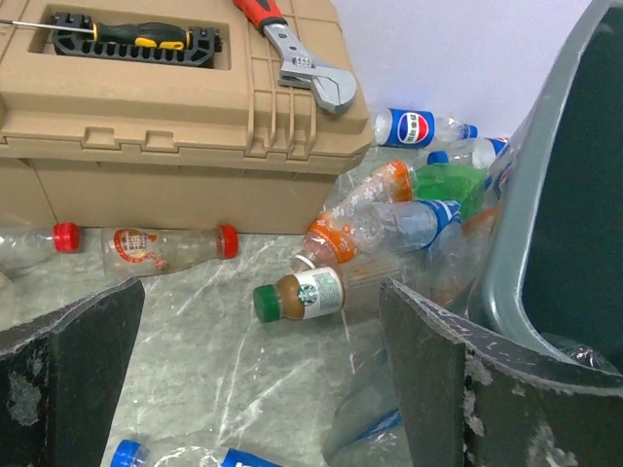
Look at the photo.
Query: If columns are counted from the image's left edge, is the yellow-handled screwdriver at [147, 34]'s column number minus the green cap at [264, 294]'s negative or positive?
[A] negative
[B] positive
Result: A
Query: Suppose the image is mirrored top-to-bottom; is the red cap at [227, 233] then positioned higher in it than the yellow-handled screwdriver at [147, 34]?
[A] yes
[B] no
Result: A
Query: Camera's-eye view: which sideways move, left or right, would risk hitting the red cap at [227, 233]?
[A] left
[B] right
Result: A
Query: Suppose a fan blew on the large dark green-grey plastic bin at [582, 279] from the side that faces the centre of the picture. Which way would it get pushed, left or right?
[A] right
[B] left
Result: A
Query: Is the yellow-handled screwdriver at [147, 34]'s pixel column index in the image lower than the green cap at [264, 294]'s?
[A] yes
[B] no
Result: A
